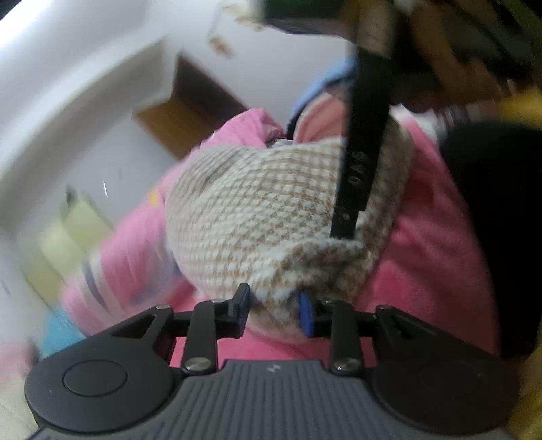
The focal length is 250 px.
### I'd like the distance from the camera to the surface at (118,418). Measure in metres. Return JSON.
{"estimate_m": 0.035}

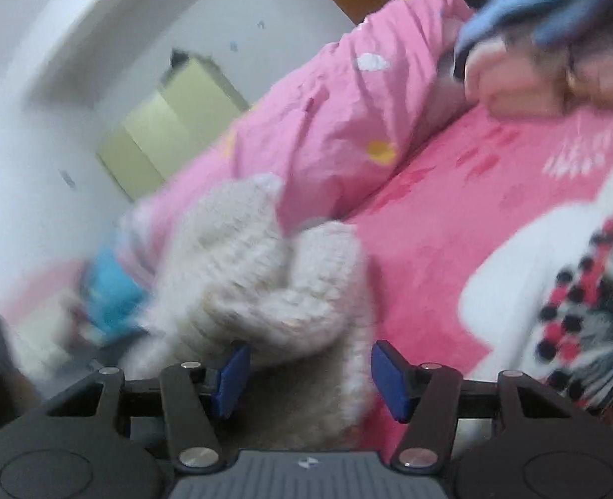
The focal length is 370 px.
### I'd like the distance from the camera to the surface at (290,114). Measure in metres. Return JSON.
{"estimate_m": 0.711}

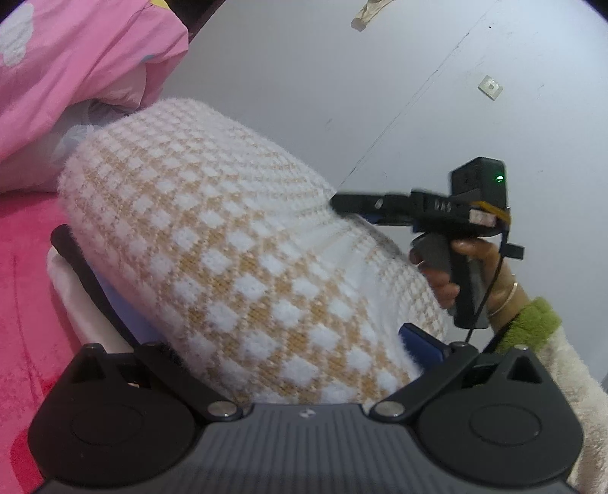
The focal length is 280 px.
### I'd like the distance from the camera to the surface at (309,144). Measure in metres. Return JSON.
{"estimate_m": 1.048}

